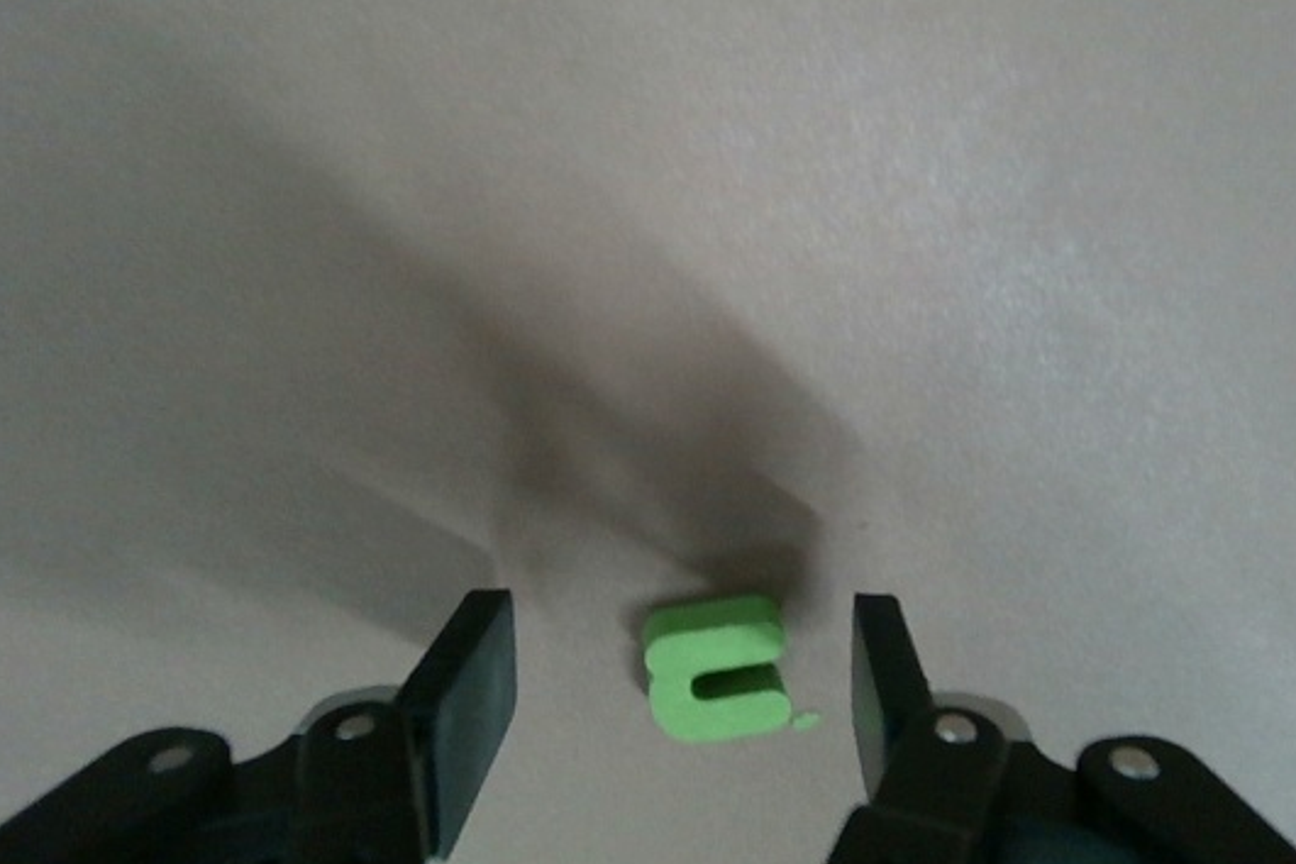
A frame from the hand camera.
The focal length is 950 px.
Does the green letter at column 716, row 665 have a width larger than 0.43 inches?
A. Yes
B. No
A
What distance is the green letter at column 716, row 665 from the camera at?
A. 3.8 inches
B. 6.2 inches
B
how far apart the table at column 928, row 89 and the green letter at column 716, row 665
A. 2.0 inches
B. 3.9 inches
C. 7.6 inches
B
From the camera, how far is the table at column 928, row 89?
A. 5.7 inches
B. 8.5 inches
A
